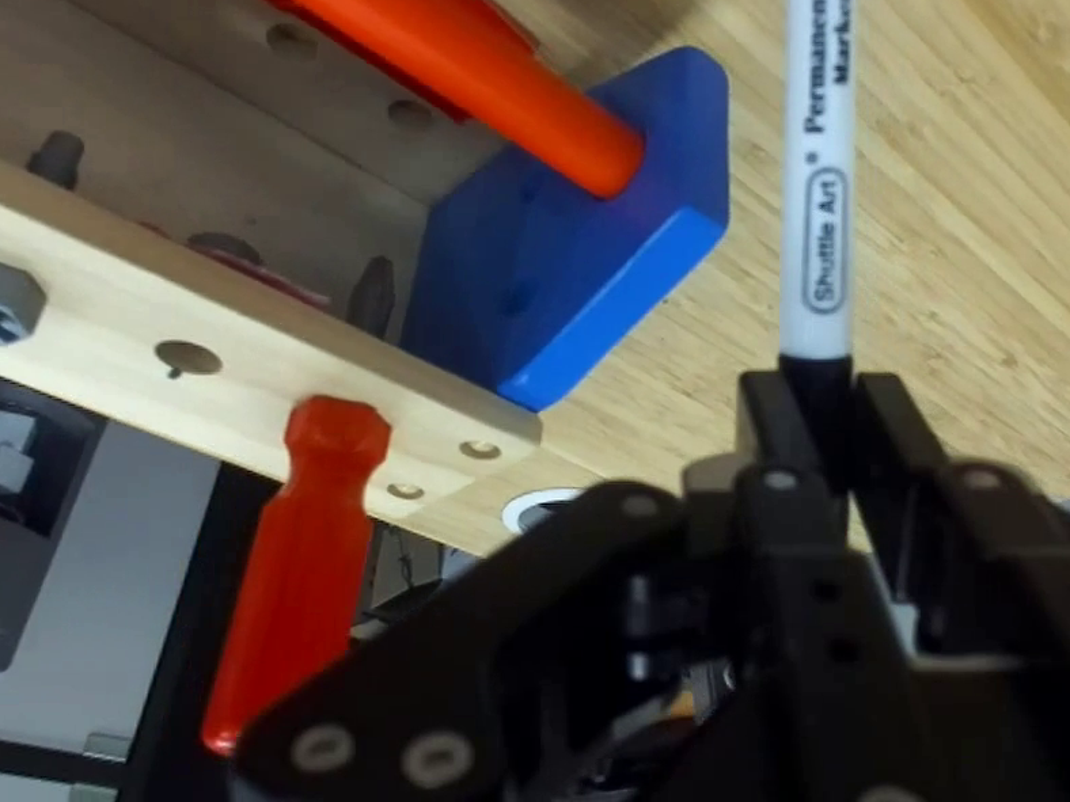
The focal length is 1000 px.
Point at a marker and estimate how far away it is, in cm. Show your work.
Pixel: (819, 124)
Opposite edges: (786, 93), (853, 94)
Span in pixels = √((853 - 786)² + (94 - 93)²) = 67 px
True span ≈ 1.1 cm
Distance from the camera = focal length · true span / span in pixels = 1000 · 1.1 / 67 = 16.4 cm
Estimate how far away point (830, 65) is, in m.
0.161
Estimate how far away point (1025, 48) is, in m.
0.295
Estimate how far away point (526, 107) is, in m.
0.232
